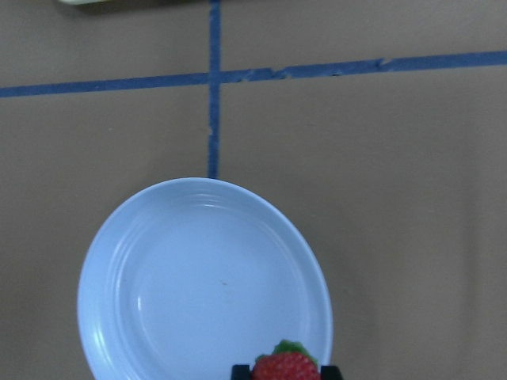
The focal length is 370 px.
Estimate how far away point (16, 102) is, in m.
0.356
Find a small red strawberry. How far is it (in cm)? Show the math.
Location: (289, 363)
Edge pixels: (257, 360), (314, 360)
Span in pixels = 314 - 257 = 57 px
Physical span ≈ 2.4 cm
Depth = focal length · physical span / span in pixels = 370 · 2.4 / 57 = 15.6 cm
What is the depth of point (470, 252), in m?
0.250
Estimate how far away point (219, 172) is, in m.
0.299
